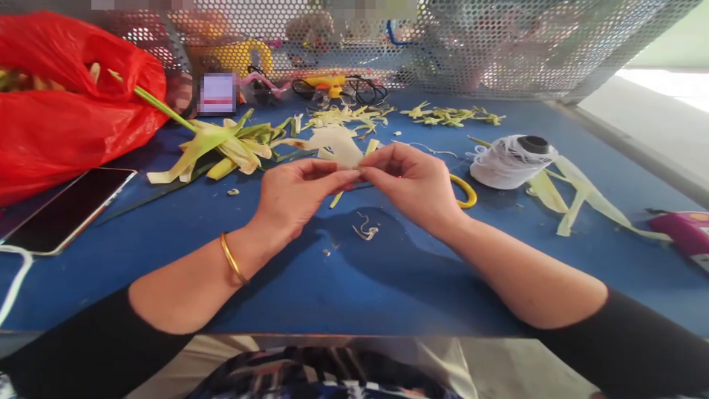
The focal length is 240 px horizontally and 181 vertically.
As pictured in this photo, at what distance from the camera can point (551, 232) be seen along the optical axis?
352 mm

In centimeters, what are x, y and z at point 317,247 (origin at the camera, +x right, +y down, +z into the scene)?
(-4.6, 7.6, 29.2)

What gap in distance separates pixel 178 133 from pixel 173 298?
0.41 m

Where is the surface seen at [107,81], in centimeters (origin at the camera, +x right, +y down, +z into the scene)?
(-39.4, -24.8, 29.4)

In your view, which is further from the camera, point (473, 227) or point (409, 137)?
point (409, 137)

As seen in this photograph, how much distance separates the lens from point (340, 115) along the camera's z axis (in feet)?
1.53

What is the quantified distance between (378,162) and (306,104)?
365mm

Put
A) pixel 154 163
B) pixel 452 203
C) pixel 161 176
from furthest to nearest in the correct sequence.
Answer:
1. pixel 154 163
2. pixel 161 176
3. pixel 452 203

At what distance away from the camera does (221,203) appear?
313mm

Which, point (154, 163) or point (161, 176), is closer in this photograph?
point (161, 176)

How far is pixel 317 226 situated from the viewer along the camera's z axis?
0.31 m

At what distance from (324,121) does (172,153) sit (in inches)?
11.64

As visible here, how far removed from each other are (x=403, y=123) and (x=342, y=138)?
317 millimetres

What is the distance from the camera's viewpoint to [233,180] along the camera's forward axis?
0.34 m

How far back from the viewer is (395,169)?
0.873 ft

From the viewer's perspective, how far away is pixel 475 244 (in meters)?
0.23

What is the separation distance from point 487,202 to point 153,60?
0.59 meters

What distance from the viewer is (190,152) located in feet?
1.07

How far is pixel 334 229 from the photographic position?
30.9 cm

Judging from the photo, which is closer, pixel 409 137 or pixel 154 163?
pixel 154 163

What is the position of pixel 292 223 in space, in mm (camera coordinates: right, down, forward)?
(-56, 28, 208)

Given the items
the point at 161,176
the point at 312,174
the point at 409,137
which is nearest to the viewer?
the point at 312,174

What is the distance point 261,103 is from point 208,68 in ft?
0.55
